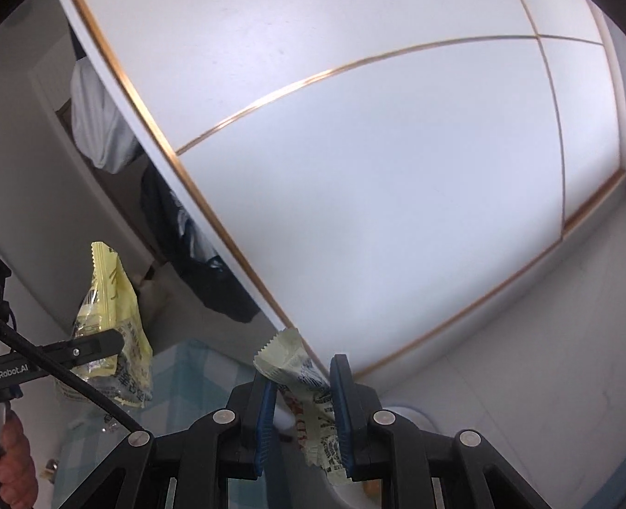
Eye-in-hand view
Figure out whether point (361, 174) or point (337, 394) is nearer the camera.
point (337, 394)

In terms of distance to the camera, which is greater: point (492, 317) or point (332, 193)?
point (492, 317)

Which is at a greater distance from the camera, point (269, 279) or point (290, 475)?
point (290, 475)

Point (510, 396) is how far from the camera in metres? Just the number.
0.461

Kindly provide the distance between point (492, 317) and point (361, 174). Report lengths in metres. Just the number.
0.553

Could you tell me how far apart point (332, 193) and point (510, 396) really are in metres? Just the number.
0.574

